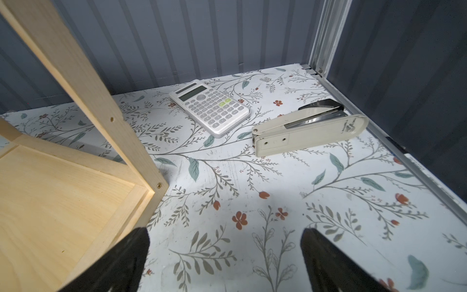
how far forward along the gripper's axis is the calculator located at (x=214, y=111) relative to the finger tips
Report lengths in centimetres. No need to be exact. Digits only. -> 23
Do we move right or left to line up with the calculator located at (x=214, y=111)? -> left
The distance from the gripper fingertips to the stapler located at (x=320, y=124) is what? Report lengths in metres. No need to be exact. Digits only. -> 0.19
